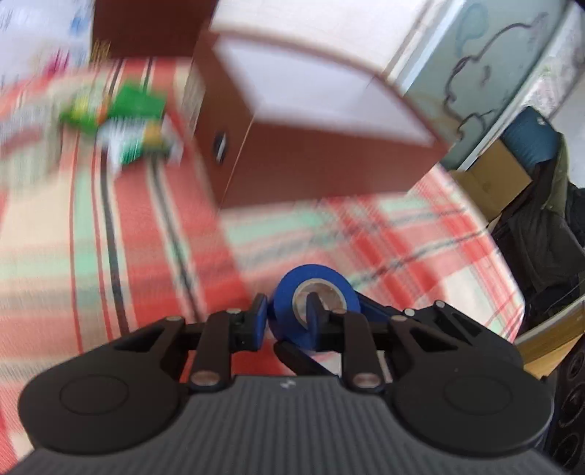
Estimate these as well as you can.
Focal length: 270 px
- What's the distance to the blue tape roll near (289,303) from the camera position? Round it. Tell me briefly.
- It's roughly 14cm from the lens.
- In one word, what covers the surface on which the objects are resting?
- Cloth
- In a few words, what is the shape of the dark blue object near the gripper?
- A round, hollow ring
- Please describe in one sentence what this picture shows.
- A black gripper is positioned at a dark blue ring-shaped object on a striped, multicoloured cloth, with an open brown box and some small, blurry items behind it.
